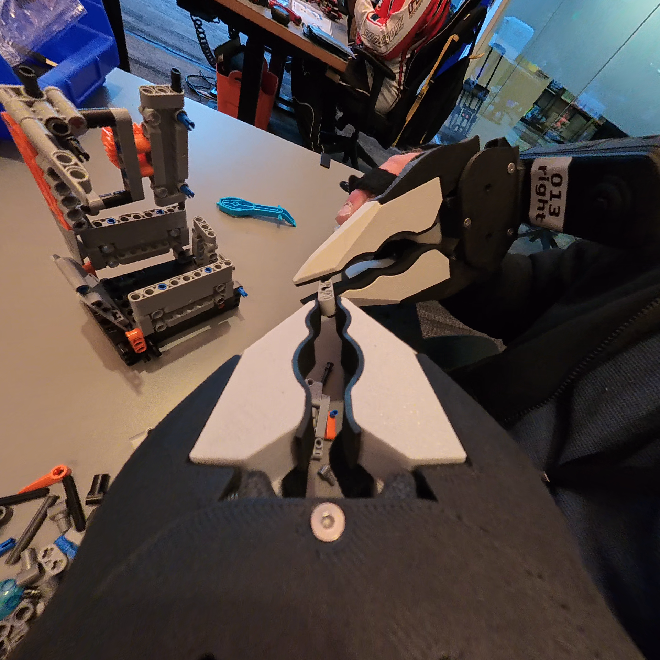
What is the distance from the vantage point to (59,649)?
0.121 feet

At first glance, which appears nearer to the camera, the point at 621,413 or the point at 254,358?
the point at 254,358

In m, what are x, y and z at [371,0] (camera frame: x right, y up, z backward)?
(0.196, 1.575, -1.323)

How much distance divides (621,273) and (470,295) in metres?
0.136

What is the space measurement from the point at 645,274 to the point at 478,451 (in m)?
0.295

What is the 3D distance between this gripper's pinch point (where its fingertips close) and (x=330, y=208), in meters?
0.328

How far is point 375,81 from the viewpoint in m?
1.445

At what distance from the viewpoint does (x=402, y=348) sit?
0.321ft

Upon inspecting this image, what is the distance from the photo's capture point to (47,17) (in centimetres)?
29.0

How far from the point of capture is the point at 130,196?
176 millimetres

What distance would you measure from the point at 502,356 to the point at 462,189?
21.7 centimetres

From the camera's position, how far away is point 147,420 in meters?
0.197

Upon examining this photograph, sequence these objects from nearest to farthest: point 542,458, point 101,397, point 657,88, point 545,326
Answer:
point 101,397
point 542,458
point 545,326
point 657,88

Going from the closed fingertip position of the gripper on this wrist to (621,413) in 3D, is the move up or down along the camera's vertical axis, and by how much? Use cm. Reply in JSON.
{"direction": "down", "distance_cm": 7.8}

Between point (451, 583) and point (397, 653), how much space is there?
0.012 metres

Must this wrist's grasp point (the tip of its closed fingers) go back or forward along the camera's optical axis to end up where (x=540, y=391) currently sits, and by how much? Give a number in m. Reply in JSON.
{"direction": "forward", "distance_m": 0.103}

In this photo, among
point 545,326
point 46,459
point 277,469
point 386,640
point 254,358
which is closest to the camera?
point 386,640

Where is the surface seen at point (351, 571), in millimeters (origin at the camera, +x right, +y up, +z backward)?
(3, -38, -43)

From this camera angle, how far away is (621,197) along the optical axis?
0.124 meters

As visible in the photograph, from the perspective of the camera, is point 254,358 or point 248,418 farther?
point 254,358

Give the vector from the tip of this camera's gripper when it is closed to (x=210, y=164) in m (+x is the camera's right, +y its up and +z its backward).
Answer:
(-0.162, 0.210, -0.225)

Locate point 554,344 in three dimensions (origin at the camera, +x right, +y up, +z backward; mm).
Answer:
(210, -13, -259)

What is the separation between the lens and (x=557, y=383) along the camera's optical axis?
0.246m

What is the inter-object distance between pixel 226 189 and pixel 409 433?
0.392 m

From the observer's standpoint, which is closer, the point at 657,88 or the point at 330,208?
the point at 330,208

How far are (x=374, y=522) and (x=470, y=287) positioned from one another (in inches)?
14.13

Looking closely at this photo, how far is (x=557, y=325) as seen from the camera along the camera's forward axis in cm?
27.7
